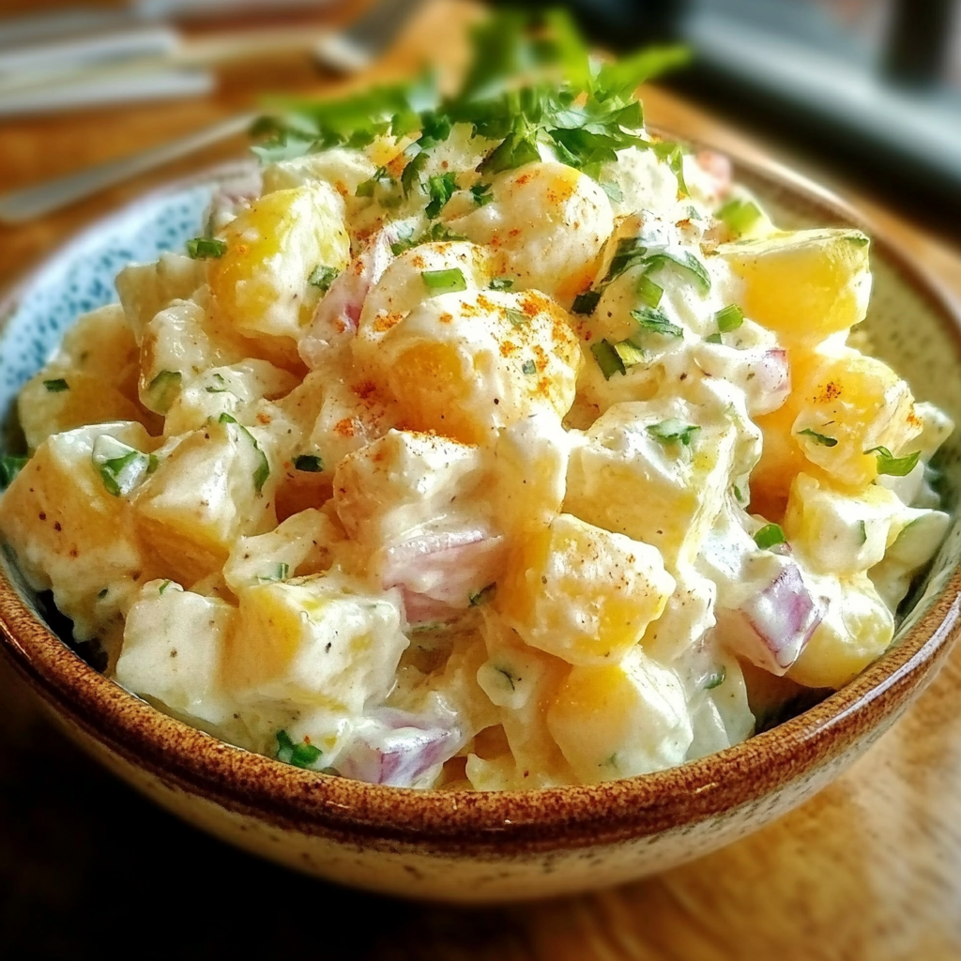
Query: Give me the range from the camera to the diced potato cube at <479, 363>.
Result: 9.5 inches.
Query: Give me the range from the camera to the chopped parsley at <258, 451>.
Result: 9.8 inches.
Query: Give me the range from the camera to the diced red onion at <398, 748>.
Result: 9.1 inches.
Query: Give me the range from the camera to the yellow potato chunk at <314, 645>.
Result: 8.9 inches.
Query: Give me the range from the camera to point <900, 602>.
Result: 10.4 inches.
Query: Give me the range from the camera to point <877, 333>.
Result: 12.2 inches.
